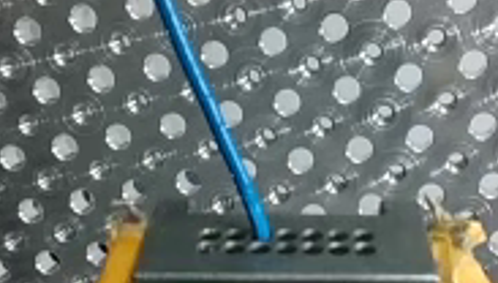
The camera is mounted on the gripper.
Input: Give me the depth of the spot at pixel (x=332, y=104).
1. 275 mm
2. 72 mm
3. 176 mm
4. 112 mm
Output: 1. 275 mm
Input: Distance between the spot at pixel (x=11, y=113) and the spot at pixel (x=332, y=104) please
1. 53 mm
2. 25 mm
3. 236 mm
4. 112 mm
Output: 4. 112 mm
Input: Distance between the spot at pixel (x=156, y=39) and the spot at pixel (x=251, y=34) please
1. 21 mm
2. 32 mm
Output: 2. 32 mm
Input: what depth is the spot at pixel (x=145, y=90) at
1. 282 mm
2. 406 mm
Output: 1. 282 mm
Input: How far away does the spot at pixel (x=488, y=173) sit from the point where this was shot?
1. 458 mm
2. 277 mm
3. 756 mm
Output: 2. 277 mm
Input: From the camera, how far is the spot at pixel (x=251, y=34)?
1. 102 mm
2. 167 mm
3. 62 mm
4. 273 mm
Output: 4. 273 mm
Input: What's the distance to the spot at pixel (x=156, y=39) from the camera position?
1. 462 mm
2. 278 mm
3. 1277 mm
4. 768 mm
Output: 2. 278 mm
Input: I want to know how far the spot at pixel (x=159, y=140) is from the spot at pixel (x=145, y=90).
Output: 17 mm.
